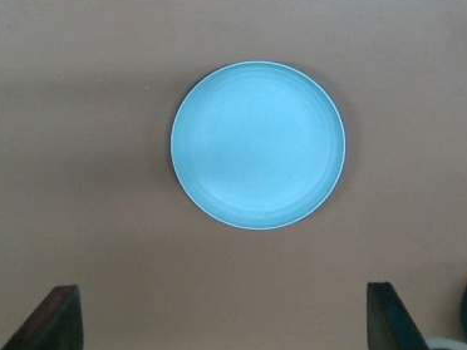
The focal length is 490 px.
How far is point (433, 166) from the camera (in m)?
0.573
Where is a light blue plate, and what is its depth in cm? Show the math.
Position in the image: (259, 129)
Endpoints: (171, 145), (344, 145)
Span in pixels = 344 − 171 = 173 px
Actual span ≈ 20.0 cm
Depth = focal length × actual span ÷ span in pixels = 490 × 20.0 ÷ 173 = 56.6 cm
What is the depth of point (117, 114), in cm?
57.2
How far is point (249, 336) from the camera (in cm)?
62.1
